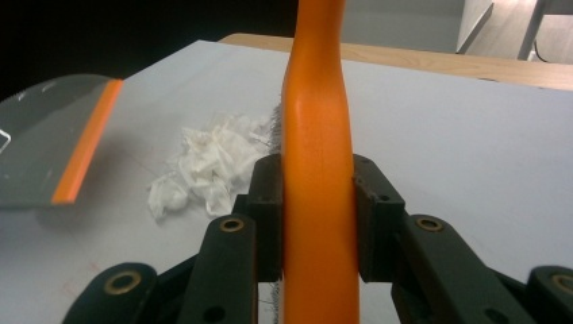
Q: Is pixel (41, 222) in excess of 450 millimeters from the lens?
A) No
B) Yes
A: A)
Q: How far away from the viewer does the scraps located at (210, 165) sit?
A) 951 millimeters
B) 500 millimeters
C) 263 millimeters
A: C)
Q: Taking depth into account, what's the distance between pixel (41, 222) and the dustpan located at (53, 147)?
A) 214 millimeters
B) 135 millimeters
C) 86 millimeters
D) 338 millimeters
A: C)
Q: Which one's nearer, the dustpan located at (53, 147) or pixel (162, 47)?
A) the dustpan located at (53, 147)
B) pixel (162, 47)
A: A)
